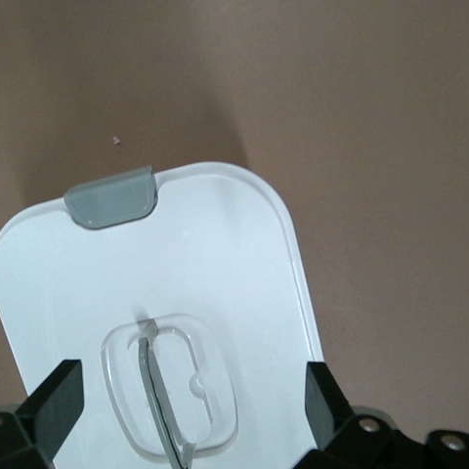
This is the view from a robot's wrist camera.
After turning this image a quarter turn clockwise, is the white lid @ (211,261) above or below the grey clip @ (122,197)?
(A) above
(B) below
-> (B) below
To put a marker next to the grey clip on the side nearest the white lid, should it go on the left or right of the grey clip in the photo?
(A) right
(B) left
-> (A) right
